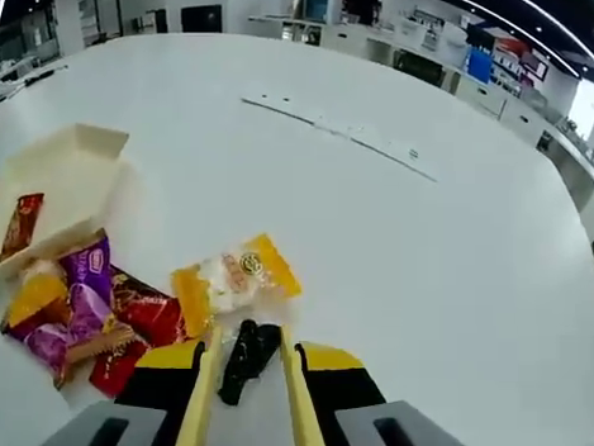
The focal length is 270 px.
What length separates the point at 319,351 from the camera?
0.095 metres

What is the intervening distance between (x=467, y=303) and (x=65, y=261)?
0.977 feet

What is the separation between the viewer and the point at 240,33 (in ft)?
7.542

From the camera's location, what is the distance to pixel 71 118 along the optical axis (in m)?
0.313

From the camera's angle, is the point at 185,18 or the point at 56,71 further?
the point at 185,18

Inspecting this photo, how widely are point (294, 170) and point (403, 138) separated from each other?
19.4 centimetres

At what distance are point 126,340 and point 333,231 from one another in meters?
0.164

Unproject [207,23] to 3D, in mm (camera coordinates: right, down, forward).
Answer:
(-800, -2028, 2033)

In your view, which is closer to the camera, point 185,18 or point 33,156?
point 33,156

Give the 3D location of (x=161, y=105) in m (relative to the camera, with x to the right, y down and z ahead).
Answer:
(-0.198, -0.182, 0.341)

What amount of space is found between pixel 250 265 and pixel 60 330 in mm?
128

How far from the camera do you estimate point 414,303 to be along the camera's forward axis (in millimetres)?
175

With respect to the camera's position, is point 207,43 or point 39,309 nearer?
point 39,309

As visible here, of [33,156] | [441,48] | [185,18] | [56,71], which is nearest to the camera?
[33,156]

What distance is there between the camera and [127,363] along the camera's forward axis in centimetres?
10.4

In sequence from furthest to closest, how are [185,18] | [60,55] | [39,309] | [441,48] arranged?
[60,55] > [185,18] > [441,48] > [39,309]

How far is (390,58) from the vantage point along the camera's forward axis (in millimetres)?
2399

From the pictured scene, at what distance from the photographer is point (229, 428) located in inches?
4.15

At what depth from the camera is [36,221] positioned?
159mm

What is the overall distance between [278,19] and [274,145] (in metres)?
2.383

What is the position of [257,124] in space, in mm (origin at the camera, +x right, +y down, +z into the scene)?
(-46, -123, 317)

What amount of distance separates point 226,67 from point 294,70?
149 mm

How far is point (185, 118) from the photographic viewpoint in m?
0.315
